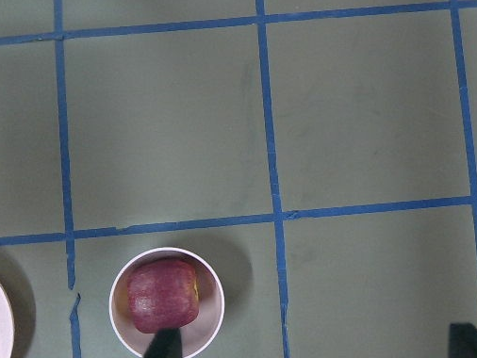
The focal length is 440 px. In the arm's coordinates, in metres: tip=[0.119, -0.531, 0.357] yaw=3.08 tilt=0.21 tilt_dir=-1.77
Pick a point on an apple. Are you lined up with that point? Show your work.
Apple: pixel (161, 285)
Where the gripper would land: (285, 260)
Gap right in the picture: about -0.131 m
Gap up in the picture: about -0.019 m
Picture right, in the arm's axes = (cos(yaw), sin(yaw)) = (cos(3.08), sin(3.08)) = (-0.998, 0.062)
Picture up, in the arm's axes = (-sin(yaw), cos(yaw)) = (-0.062, -0.998)
Move = gap right * picture right + gap up * picture up = -0.131 * (-0.998, 0.062) + (-0.019) * (-0.062, -0.998) = (0.132, 0.011) m
Goal = tip + move = (0.119, -0.531) + (0.132, 0.011) = (0.251, -0.520) m
Distance to move = sqrt(0.132^2 + 0.011^2) = 0.132 m
Lined up (within 0.02 m)? 0.132 >= 0.02, so no
